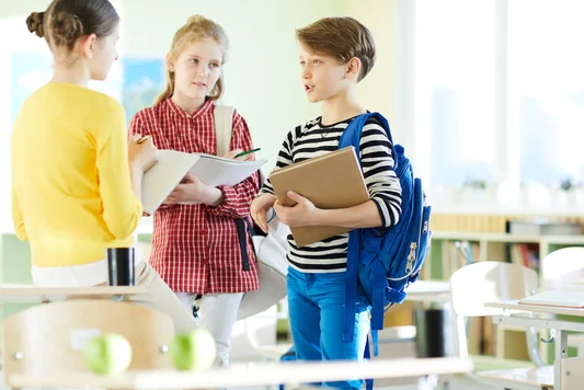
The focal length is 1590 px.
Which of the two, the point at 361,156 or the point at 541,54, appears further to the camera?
the point at 541,54

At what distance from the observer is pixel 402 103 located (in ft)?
37.6

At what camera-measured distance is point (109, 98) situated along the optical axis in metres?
3.79

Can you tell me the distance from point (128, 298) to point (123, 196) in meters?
0.34

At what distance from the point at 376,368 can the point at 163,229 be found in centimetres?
215

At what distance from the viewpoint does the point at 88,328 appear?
3.42 m

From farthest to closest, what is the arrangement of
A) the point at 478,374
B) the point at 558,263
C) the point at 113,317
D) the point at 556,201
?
the point at 556,201
the point at 558,263
the point at 478,374
the point at 113,317

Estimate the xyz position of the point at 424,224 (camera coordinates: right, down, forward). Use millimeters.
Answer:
(355, 78, 4261)

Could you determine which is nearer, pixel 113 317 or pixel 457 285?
pixel 113 317

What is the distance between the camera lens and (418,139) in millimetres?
11471

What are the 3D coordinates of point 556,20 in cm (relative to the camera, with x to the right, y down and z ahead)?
(168, -112, 1015)

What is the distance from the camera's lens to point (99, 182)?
12.5ft

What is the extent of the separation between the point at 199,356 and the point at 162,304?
1.33 meters

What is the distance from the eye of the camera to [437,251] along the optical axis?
35.2ft

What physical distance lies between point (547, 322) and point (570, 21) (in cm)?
534

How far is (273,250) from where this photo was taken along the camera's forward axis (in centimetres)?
506

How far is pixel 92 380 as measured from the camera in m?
2.52

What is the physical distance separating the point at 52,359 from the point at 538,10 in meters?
7.50

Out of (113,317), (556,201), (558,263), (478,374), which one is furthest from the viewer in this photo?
(556,201)

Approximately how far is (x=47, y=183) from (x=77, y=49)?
35 centimetres

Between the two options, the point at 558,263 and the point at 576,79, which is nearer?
the point at 558,263

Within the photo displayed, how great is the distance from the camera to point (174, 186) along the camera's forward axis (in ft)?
14.0

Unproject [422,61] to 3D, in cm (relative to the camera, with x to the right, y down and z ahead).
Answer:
(94, -96, 1146)
